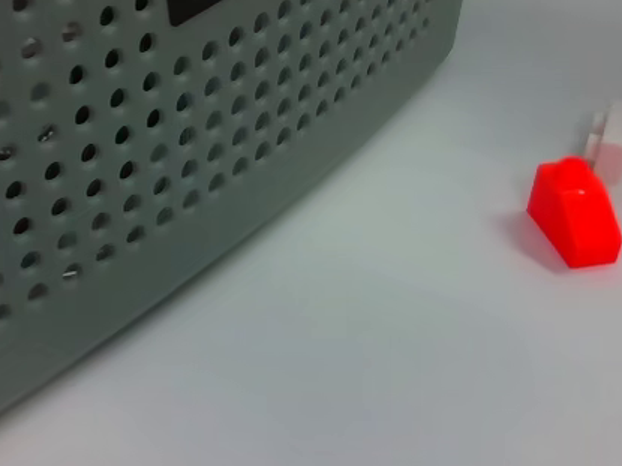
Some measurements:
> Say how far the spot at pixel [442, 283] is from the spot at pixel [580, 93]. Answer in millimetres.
Somewhere around 136 mm.
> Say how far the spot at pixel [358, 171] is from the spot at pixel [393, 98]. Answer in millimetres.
Somewhere around 32 mm.
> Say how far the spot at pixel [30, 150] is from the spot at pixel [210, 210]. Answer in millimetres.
Somewhere around 72 mm.
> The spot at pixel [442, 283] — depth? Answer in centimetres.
Around 28.8 cm.
